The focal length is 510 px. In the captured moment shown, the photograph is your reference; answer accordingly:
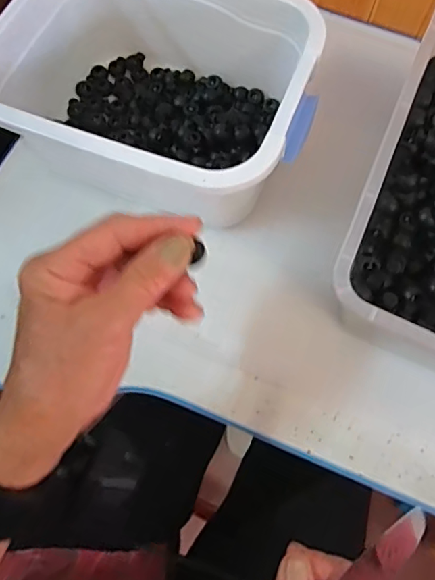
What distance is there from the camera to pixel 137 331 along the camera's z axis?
16.30 inches

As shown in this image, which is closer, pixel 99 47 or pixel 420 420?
pixel 420 420

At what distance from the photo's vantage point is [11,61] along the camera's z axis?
0.408 m

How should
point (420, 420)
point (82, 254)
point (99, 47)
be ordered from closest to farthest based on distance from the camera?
point (82, 254), point (420, 420), point (99, 47)

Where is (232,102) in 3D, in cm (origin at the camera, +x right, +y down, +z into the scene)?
(1.5, -18.5, 47.8)

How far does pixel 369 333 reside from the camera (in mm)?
430

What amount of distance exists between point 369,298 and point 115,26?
38.8 cm

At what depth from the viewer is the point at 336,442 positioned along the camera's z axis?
1.374 ft

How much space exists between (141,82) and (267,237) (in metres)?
0.210

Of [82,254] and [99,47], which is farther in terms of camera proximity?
[99,47]

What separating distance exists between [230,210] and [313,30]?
0.165 m

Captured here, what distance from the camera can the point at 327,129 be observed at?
45.4 cm

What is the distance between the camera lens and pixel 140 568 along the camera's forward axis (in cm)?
50.5

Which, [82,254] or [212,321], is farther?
[212,321]

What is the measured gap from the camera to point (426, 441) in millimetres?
415

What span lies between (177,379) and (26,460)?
0.522 feet

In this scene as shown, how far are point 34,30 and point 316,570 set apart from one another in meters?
0.443

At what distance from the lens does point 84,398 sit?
0.266 meters

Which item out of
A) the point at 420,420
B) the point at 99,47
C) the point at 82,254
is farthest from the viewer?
the point at 99,47

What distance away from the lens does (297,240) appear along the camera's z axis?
0.457 metres

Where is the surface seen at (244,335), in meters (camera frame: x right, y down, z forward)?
(0.024, 0.034, 0.442)

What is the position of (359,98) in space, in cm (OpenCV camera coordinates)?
(13.1, -17.8, 44.1)

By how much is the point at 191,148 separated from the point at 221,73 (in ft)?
0.320
